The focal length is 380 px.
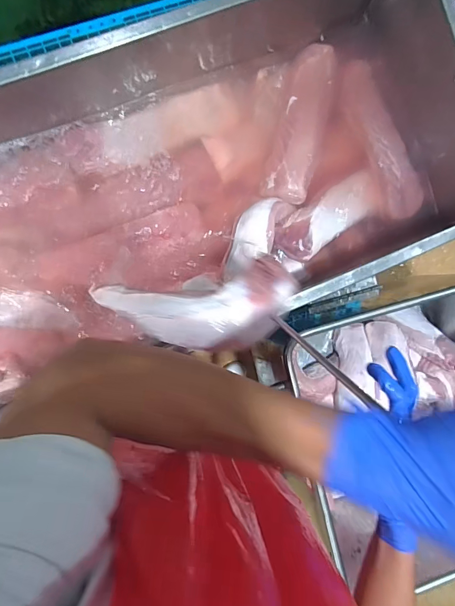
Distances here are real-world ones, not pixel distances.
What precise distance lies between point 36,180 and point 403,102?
998 millimetres

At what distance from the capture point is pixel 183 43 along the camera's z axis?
918mm

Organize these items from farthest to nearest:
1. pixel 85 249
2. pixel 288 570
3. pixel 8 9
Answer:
pixel 8 9 → pixel 85 249 → pixel 288 570

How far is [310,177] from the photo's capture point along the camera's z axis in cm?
104.1

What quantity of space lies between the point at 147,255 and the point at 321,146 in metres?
0.561

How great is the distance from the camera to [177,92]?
1.015m

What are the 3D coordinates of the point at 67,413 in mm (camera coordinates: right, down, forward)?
(-109, 75, 261)

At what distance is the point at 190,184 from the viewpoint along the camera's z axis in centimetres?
105.8

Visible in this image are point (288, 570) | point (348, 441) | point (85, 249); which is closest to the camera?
point (348, 441)

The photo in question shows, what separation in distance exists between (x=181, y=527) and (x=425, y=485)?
14.3cm

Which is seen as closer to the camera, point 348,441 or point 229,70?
point 348,441

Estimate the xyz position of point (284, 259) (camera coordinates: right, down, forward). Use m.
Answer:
(0.154, -0.118, 1.027)

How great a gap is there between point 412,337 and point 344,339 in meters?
0.219

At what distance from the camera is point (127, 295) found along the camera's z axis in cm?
69.9

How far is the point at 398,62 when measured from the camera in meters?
1.012

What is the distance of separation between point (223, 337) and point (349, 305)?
0.810 m

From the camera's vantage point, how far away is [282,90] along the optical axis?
1.032m

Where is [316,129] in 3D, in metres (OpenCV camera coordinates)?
(0.246, -0.481, 1.059)

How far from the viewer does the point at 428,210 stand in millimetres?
1076

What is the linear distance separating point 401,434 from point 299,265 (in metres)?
0.832

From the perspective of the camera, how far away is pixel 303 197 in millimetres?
1027
